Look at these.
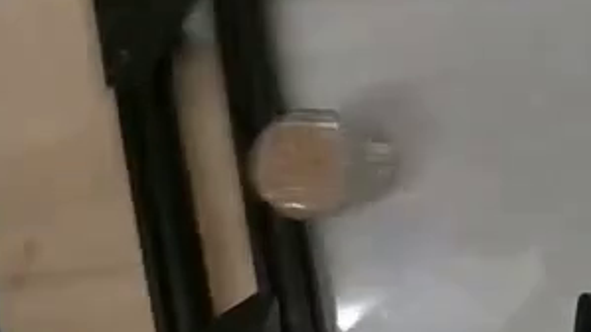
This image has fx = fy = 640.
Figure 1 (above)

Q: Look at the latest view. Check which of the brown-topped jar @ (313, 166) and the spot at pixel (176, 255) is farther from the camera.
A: the spot at pixel (176, 255)
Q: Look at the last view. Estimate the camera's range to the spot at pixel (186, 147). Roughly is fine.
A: approx. 307 millimeters
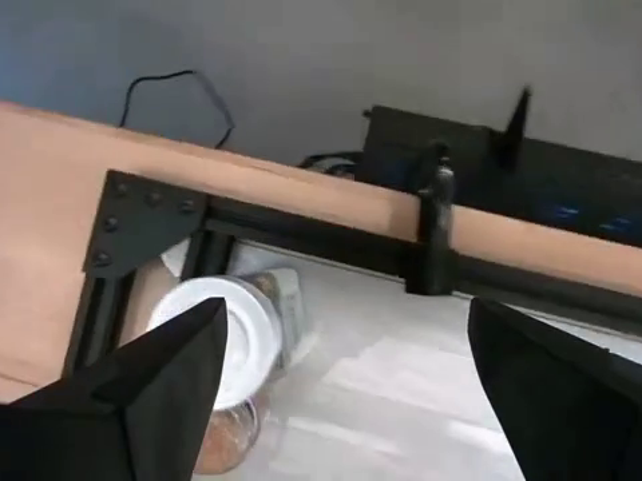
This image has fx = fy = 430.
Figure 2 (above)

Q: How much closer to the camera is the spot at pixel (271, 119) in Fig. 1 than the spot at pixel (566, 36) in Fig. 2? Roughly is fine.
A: 741 millimeters
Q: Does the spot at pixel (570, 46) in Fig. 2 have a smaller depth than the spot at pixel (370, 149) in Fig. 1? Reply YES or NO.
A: NO
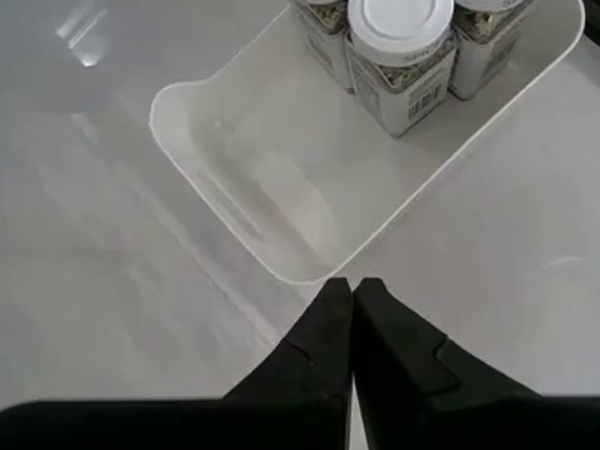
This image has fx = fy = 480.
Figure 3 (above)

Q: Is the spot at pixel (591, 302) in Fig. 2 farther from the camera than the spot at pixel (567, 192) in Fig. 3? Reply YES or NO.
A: NO
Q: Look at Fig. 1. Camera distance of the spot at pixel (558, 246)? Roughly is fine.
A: approx. 238 millimeters
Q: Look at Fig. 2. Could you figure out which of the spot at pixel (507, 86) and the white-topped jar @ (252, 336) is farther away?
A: the spot at pixel (507, 86)
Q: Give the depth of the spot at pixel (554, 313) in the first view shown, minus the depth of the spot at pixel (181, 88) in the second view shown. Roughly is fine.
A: -922 millimeters
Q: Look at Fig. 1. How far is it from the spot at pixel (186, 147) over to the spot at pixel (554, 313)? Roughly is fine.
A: approx. 179 millimeters
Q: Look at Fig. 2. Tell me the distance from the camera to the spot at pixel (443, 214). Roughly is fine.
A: approx. 211 millimeters
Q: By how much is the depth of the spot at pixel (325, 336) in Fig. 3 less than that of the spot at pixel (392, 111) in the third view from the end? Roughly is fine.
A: 191 millimeters
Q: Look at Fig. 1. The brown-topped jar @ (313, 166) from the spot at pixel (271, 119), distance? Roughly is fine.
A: approx. 55 millimeters
